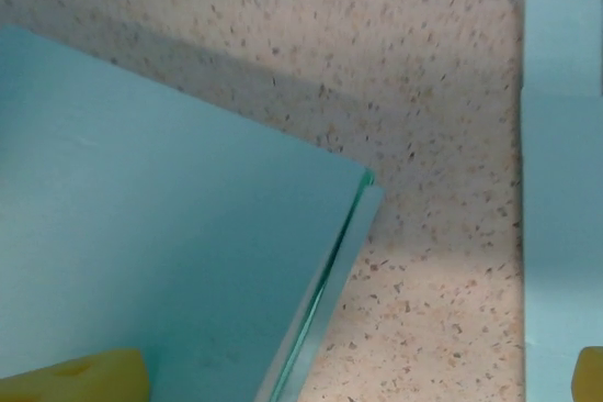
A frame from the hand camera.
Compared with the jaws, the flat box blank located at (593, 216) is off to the right.
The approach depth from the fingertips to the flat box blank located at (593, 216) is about 9.1 cm.
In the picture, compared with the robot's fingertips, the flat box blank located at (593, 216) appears higher.
